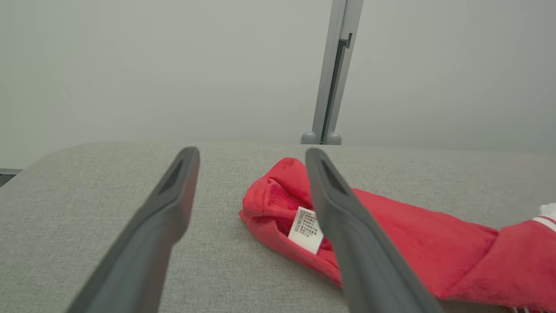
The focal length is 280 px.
[request] What's the 3D distance the spot at pixel (293,213) to the spot at pixel (16,106)? Report lengths in mm. Answer in JSON.
[reply] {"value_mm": 848}
[request] What's the 3D distance the spot at pixel (199,100) to the spot at pixel (385,112)? Report lengths in mm. Answer in JSON.
[reply] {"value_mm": 487}
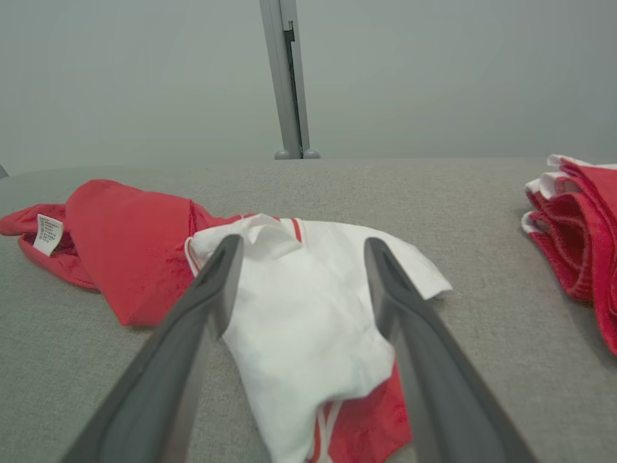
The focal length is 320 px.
[request] What's the 3D distance the spot at pixel (82,38) to the spot at pixel (554,396)? Report lengths in mm. Answer in JSON.
[reply] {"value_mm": 945}
[request] What's the 3D distance the spot at pixel (528,64) to the spot at pixel (78,258)? Report lengths in mm. Answer in JSON.
[reply] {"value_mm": 710}
